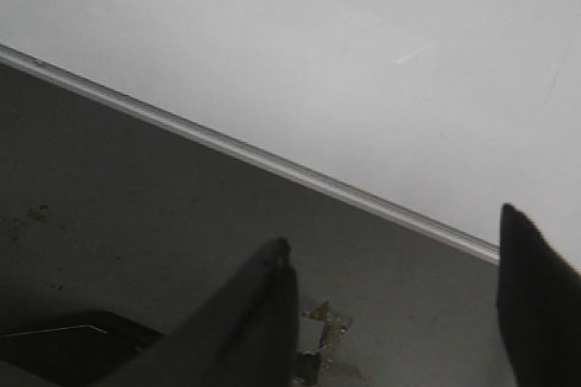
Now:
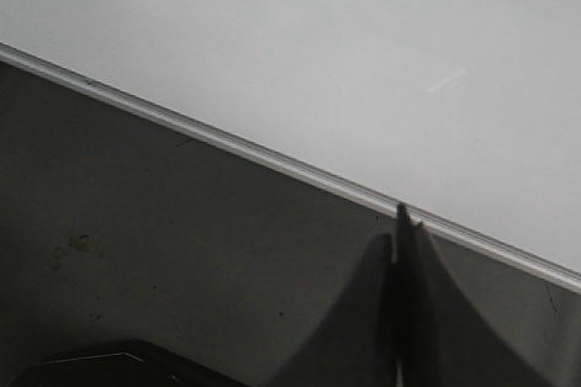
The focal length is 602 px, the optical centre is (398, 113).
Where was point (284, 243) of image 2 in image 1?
[250, 215]
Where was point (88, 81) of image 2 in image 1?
[39, 62]
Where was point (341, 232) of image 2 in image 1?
[308, 205]
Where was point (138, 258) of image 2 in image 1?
[101, 229]
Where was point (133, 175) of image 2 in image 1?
[94, 146]
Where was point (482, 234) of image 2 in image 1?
[446, 225]
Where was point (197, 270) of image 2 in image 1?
[162, 242]
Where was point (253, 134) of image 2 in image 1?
[214, 122]
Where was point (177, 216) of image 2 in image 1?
[140, 187]
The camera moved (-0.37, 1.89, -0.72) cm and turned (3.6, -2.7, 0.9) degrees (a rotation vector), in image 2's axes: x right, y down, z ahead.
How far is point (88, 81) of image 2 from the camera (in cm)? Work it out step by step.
Same point in image 1: (39, 62)
Lens distortion: small
Corrected for the turn = (39, 62) rotated by (-3.6, 2.7, -0.9) degrees = (77, 106)
Disparity in y = 106 - 81 = 25 px
Pixels from centre = 106 - 113 = -7 px
Depth = (focal length × move down - pixels from centre × move ahead) / disparity = (602 × 1.89 - (-7) × (-0.72)) / 25 = (1137.78 - 5.04) / 25 = 1132.74 / 25 = 45.3 cm
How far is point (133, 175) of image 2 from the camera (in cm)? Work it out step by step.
Same point in image 1: (94, 146)
Lens distortion: small
Corrected for the turn = (94, 146) rotated by (-3.6, 2.7, -0.9) degrees = (128, 187)
Disparity in y = 187 - 175 = 12 px
Pixels from centre = 187 - 113 = 74 px
Depth = (focal length × move down - pixels from centre × move ahead) / disparity = (602 × 1.89 - 74 × (-0.72)) / 12 = (1137.78 - (-53.28)) / 12 = 1191.06 / 12 = 99.3 cm
